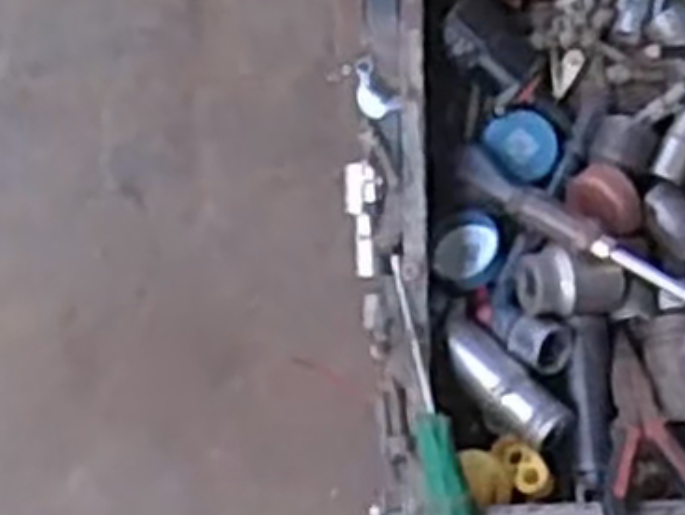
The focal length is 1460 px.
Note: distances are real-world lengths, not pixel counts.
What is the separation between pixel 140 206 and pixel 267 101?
0.540ft

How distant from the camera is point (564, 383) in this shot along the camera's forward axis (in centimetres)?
72.2

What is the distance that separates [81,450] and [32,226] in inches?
8.94

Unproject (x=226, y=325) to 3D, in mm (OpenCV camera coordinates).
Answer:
(-111, 66, 1412)

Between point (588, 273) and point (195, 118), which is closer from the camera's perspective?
point (588, 273)

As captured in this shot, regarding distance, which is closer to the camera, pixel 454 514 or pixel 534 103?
pixel 454 514

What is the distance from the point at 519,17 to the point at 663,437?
9.31 inches

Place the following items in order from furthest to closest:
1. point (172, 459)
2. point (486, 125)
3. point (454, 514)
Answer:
point (172, 459) > point (486, 125) > point (454, 514)

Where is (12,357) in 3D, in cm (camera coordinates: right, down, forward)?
(-32.6, 10.0, 146.4)

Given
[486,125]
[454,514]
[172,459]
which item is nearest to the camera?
[454,514]

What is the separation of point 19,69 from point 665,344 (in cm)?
99.4

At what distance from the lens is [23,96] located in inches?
60.76

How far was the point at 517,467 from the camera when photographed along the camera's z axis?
2.327 feet

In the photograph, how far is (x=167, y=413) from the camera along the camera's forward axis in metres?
1.432

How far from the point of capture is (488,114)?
2.445 ft

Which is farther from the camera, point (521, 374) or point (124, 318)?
point (124, 318)

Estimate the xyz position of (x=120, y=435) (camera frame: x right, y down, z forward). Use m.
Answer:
(-0.218, 0.175, 1.440)

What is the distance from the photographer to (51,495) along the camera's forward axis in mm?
1447

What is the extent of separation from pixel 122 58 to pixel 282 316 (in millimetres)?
332

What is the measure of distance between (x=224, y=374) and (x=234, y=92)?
278 millimetres

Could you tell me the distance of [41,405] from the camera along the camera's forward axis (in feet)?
4.780

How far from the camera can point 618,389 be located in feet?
2.338

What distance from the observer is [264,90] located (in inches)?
56.80
